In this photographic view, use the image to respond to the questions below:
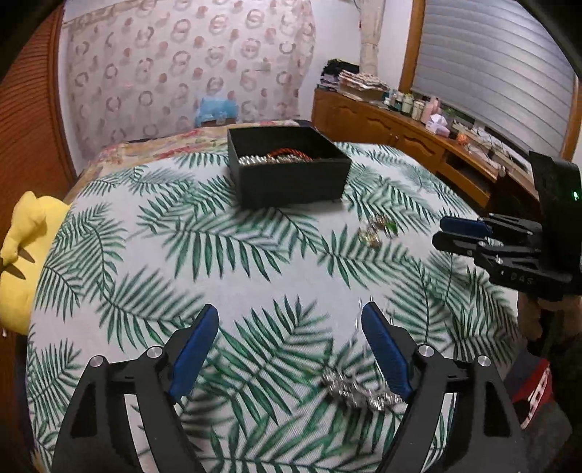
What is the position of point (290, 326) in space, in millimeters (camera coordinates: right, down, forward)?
(-1, 58, 158)

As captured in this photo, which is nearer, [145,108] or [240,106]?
[145,108]

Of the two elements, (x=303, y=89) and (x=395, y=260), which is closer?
(x=395, y=260)

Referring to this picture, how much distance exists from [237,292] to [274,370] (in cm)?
6.8

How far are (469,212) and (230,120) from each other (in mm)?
1932

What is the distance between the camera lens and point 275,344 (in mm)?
147

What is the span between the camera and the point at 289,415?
11.3 centimetres

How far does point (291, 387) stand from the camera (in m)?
0.127

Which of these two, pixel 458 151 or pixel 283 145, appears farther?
pixel 458 151

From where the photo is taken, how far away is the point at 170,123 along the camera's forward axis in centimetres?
156.5

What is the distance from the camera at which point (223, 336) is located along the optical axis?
0.479 ft

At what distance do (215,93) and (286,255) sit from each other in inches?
80.87

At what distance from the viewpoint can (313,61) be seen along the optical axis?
162.4 cm

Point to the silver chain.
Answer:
(358, 391)

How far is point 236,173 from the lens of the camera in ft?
0.752

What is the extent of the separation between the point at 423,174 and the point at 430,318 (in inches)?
13.37

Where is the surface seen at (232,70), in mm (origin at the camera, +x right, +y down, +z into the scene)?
(-516, -1563, 1468)

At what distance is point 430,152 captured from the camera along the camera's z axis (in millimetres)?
1055
